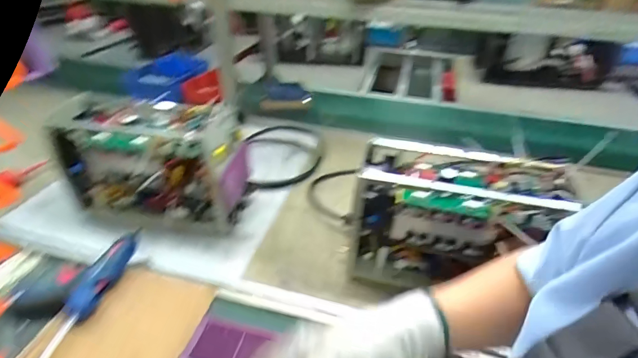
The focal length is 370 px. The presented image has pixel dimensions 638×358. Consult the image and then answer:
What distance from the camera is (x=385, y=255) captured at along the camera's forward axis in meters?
0.660

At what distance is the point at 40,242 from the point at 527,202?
94.5cm

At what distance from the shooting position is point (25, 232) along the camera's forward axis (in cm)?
79.1

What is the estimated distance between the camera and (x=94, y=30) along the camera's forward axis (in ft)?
6.445

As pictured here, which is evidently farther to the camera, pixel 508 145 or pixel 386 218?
pixel 508 145

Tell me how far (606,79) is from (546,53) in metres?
0.326

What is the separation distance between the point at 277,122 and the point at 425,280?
2.389 ft

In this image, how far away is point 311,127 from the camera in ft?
3.908

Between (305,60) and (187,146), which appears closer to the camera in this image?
(187,146)

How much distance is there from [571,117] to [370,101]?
1156mm

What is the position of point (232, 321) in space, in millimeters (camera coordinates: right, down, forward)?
(-138, 227, 582)

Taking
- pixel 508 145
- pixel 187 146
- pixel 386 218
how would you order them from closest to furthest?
pixel 386 218 → pixel 187 146 → pixel 508 145

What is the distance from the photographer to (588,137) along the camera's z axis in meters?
1.338

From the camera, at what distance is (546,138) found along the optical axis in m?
1.300

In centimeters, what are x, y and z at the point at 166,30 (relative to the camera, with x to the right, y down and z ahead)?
(-60.7, -59.1, 145.3)

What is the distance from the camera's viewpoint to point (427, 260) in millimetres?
645

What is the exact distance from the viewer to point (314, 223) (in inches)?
31.19

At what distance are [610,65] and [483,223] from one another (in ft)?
5.827

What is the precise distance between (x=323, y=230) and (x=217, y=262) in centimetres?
22.6

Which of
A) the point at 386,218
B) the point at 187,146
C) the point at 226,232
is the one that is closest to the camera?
the point at 386,218

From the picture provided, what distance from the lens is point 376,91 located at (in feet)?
4.713

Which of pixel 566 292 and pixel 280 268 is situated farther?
pixel 280 268

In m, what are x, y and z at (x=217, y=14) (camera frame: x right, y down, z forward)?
(-0.288, -0.466, 1.033)
